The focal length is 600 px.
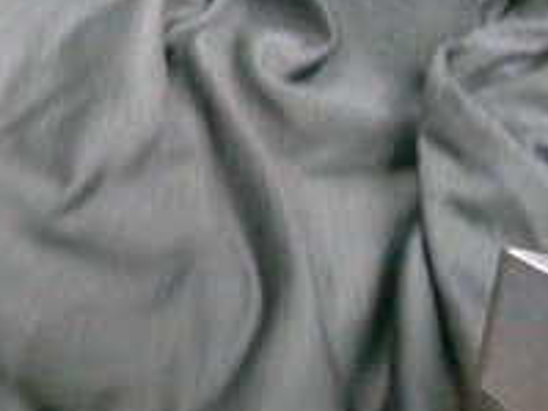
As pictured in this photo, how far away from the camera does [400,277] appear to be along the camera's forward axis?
5.33 inches

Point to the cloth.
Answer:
(199,244)

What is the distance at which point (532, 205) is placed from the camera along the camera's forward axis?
147mm

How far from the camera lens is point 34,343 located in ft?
0.359

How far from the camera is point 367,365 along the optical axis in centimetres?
12.4

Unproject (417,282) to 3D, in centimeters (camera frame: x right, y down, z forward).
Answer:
(2.9, 1.6, 13.2)

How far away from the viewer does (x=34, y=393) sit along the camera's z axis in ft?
0.354

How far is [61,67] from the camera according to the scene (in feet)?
0.517

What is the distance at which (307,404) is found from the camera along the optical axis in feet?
0.378

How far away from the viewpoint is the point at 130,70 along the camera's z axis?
158mm

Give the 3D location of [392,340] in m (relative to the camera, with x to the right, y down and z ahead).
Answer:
(0.024, 0.028, 0.129)
